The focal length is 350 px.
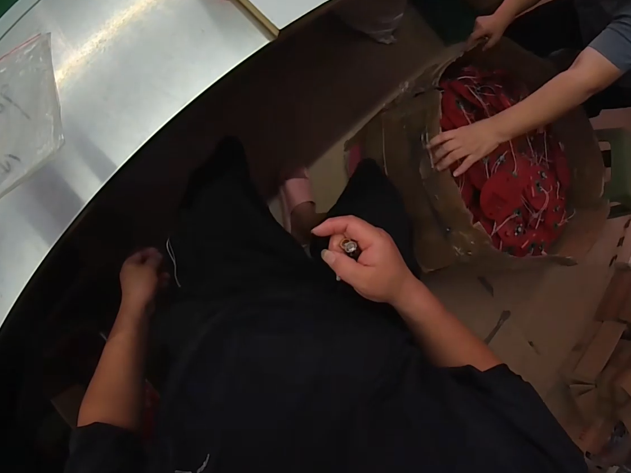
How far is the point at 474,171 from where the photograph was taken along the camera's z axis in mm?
792

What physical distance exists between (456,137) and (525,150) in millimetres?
364

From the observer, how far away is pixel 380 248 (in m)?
0.358

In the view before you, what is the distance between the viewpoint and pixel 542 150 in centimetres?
87.6

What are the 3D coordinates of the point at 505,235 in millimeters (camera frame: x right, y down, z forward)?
(497, 4, 818)

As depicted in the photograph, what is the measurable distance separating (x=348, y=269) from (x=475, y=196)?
22.44 inches

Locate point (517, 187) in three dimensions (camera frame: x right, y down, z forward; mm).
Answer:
(509, -118, 768)

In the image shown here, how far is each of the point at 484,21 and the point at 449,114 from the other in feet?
0.904

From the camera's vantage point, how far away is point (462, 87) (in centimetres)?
80.1

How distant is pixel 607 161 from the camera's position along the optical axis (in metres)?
0.937

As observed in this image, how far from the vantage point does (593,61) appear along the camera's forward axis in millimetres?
416

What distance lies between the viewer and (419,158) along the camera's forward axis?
71.5 centimetres

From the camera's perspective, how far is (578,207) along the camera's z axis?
893mm

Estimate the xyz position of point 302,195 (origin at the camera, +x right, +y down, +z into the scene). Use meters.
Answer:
(-0.040, -0.122, 1.033)

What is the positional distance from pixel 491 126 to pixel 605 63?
27.8 cm

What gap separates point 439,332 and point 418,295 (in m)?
0.053

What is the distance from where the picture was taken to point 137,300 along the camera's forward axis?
45.3 cm

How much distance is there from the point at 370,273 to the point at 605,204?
98.0cm
